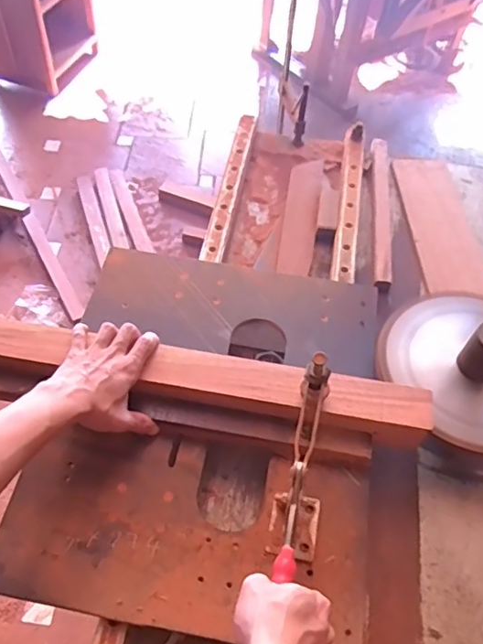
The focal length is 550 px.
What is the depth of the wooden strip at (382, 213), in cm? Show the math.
Edges: (380, 139), (383, 286)
Physical size ≈ 25.2 cm
Size in the image = √((383 - 380)² + (286 - 139)²) = 147 px
Distance from the camera = focal length × physical size / size in the image = 550 × 25.2 / 147 = 94.3 cm
